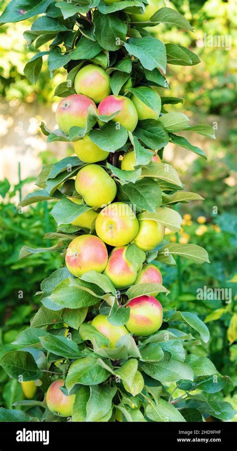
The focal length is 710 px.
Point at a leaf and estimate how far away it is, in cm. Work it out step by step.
Location: (186, 252)
Edges: (162, 247), (207, 256)
Size in the image = sqrt((207 - 162)^2 + (256 - 247)^2) = 46 px
Actual size: about 8.1 cm
Depth = focal length * actual size / size in the image = 710 * 8.1 / 46 = 125.0 cm
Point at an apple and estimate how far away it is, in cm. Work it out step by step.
Location: (117, 224)
Edges: (113, 246), (120, 202)
Size in the image = sqrt((120 - 113)^2 + (246 - 202)^2) = 45 px
Actual size: about 7.3 cm
Depth = focal length * actual size / size in the image = 710 * 7.3 / 45 = 115.2 cm
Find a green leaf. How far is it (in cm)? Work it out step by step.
Location: (86, 372)
Edges: (66, 377), (104, 368)
Size in the image = sqrt((104 - 66)^2 + (377 - 368)^2) = 39 px
Actual size: about 6.1 cm
Depth = focal length * actual size / size in the image = 710 * 6.1 / 39 = 111.1 cm
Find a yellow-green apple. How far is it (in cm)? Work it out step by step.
Location: (95, 185)
Edges: (81, 168), (109, 202)
Size in the image = sqrt((109 - 81)^2 + (202 - 168)^2) = 44 px
Actual size: about 7.2 cm
Depth = focal length * actual size / size in the image = 710 * 7.2 / 44 = 116.2 cm
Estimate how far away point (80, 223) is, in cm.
123.9
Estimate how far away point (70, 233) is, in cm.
125.4
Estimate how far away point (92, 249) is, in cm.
117.3
